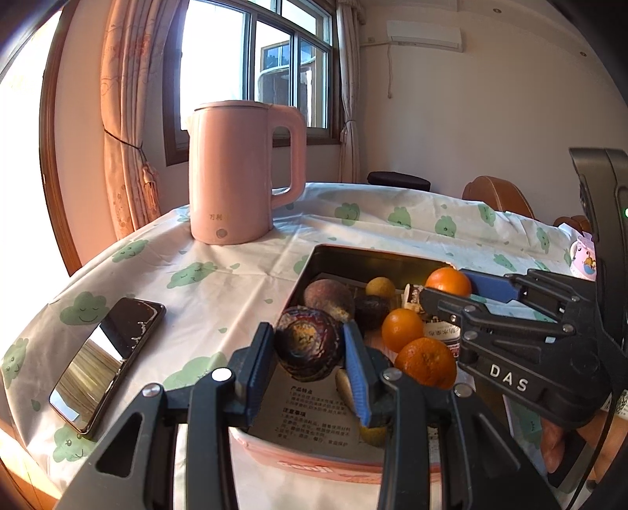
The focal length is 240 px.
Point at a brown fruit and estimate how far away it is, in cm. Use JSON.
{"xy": [328, 299], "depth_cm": 16.9}
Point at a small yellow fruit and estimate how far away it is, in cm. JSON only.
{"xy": [380, 287], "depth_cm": 22.1}
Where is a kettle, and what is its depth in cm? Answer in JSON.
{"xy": [240, 173], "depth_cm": 30.9}
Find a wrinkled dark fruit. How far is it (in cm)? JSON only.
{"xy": [308, 343], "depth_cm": 11.1}
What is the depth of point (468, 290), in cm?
14.1
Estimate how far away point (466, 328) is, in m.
0.101
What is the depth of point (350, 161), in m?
2.166
